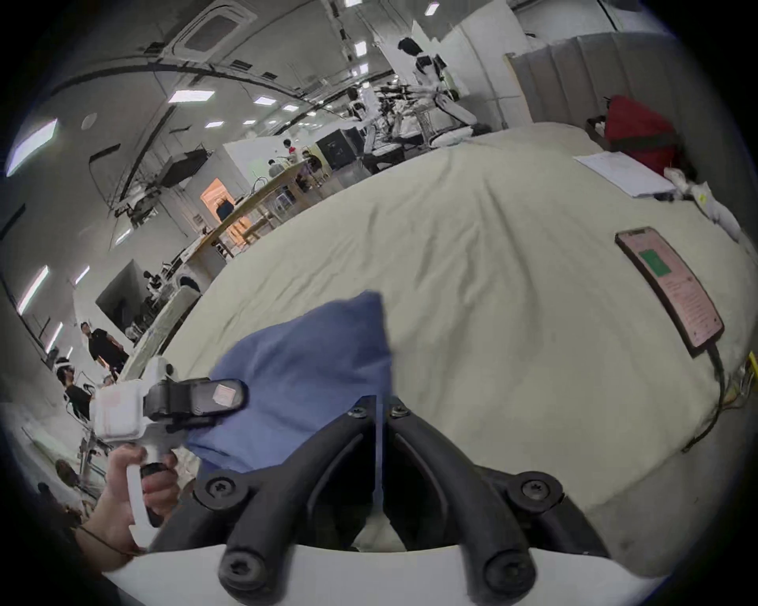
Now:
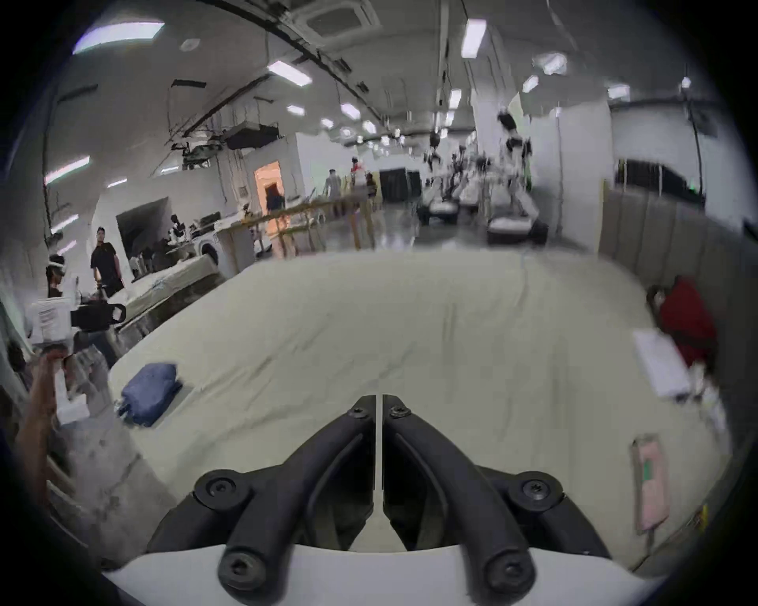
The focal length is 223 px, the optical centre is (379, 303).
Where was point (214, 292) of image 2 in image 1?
[195, 306]
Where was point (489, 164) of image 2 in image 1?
[408, 91]
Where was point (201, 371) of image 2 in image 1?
[188, 360]
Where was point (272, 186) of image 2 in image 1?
[224, 201]
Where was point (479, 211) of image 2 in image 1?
[423, 139]
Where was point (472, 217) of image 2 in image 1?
[419, 148]
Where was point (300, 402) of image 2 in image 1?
[250, 333]
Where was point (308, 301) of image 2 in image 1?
[260, 266]
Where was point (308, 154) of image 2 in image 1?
[243, 157]
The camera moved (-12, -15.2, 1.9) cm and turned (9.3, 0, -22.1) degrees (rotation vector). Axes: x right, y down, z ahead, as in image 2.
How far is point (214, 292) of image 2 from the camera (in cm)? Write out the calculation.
Same point in image 1: (195, 306)
Lens distortion: too large to triangulate
Estimated depth: about 98.3 cm
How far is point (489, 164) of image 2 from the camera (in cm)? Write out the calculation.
Same point in image 1: (408, 91)
Lens distortion: too large to triangulate
Estimated depth: about 172.6 cm
